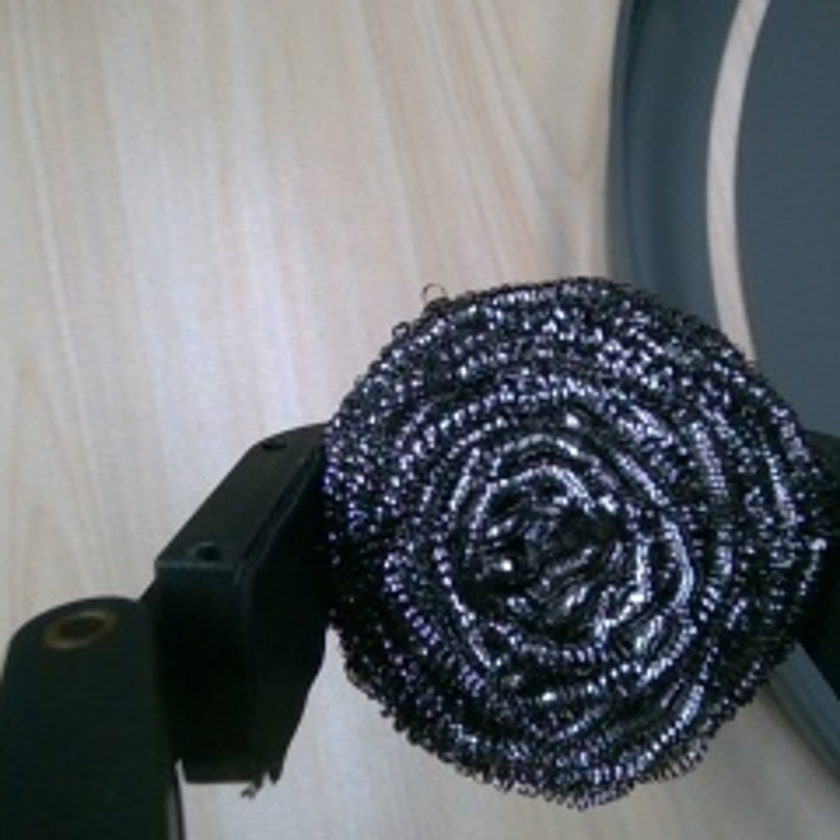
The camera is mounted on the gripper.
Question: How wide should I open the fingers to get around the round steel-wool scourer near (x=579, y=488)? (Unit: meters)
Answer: 0.047 m

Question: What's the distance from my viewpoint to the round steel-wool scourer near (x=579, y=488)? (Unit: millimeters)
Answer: 67 mm

